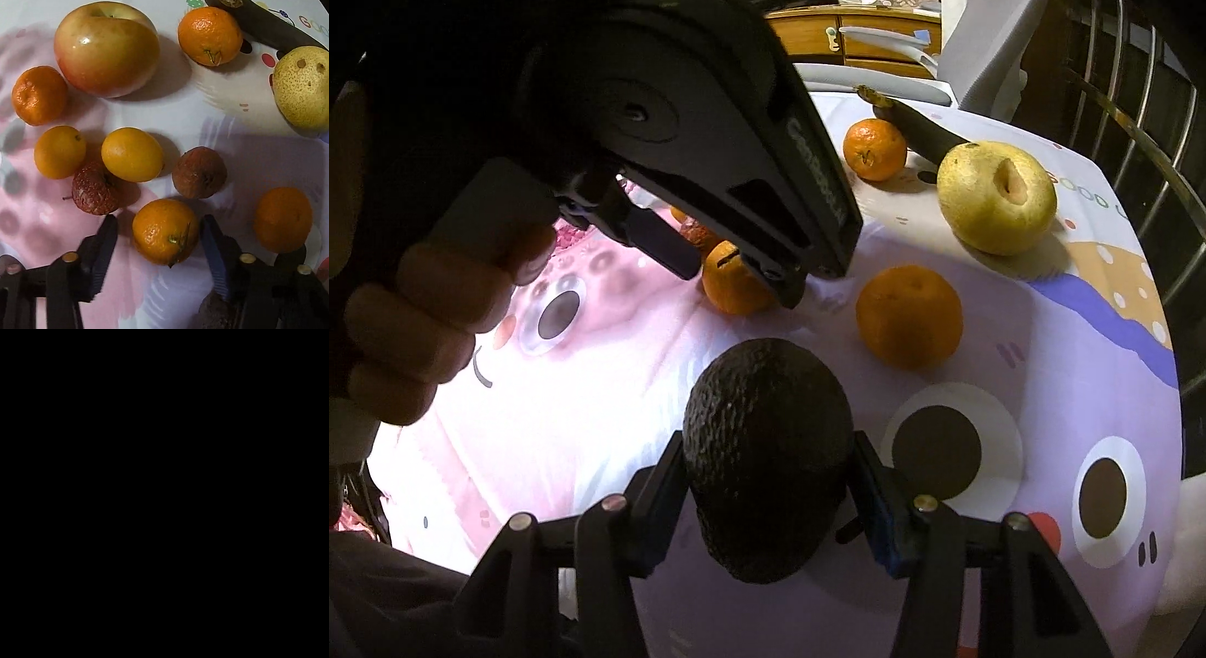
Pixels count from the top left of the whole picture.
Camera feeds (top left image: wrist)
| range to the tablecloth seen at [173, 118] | 5 inches |
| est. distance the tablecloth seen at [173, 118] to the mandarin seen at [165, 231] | 3 inches |
